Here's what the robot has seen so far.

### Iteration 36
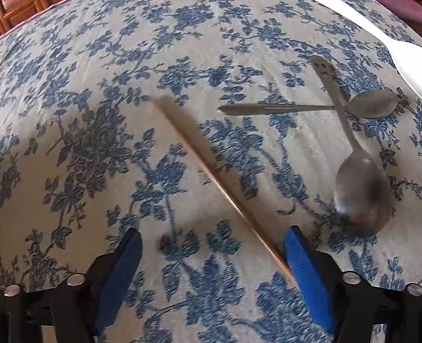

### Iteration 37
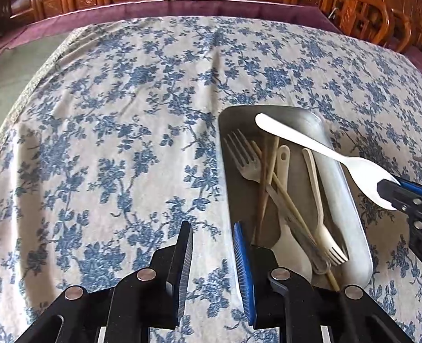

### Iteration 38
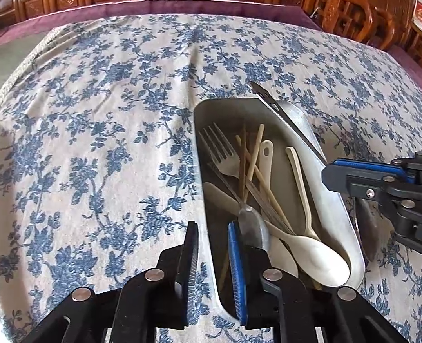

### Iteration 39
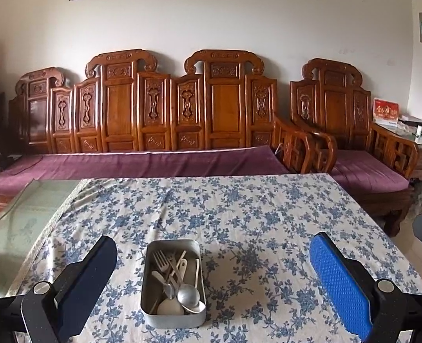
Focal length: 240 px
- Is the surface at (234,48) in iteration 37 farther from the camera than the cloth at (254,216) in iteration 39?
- No
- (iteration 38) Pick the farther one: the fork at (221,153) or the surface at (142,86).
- The surface at (142,86)
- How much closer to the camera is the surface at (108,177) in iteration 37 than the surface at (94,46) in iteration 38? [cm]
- 13.6 centimetres
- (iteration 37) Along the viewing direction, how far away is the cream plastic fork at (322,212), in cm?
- About 23.3 centimetres
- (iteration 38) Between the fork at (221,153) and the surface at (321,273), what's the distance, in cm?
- About 15.3 centimetres
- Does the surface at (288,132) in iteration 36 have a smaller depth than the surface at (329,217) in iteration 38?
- Yes
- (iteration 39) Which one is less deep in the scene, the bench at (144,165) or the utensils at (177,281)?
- The utensils
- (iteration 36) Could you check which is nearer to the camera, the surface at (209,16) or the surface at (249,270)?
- The surface at (249,270)
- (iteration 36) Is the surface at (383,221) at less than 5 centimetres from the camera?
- No
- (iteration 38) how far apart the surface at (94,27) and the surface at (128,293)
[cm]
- About 60.4 centimetres
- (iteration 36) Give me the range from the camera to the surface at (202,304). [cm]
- About 10.9 centimetres
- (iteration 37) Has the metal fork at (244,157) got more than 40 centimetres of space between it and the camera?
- No
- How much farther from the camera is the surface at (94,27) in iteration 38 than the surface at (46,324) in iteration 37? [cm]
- 40.6 centimetres
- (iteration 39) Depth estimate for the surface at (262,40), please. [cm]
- About 142.7 centimetres
